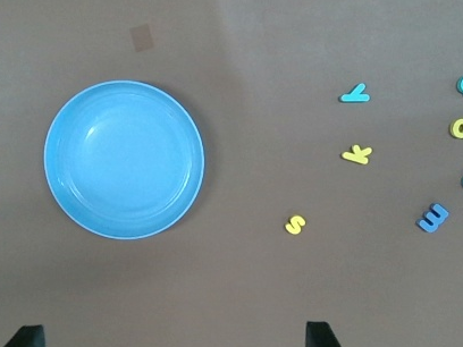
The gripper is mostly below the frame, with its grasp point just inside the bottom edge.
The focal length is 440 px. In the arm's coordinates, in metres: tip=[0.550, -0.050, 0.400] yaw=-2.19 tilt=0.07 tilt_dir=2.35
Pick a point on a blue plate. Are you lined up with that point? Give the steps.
Blue plate: pixel (125, 154)
Spot straight below the gripper: (201, 167)
Gap right in the image ≈ -0.096 m
Gap up in the image ≈ 0.015 m
Image right, in the arm's axes = (cos(yaw), sin(yaw)) = (cos(-2.19), sin(-2.19)) = (-0.580, -0.814)
Image up, in the arm's axes = (-sin(yaw), cos(yaw)) = (0.814, -0.580)
Move = gap right * image right + gap up * image up = -0.096 * (-0.580, -0.814) + 0.015 * (0.814, -0.580) = (0.068, 0.069) m
Target = tip + move = (0.550, -0.050) + (0.068, 0.069) = (0.618, 0.019) m
Length of the move = sqrt(0.068^2 + 0.069^2) = 0.097 m
Lined up (within 0.02 m)? 0.097 >= 0.02, so no
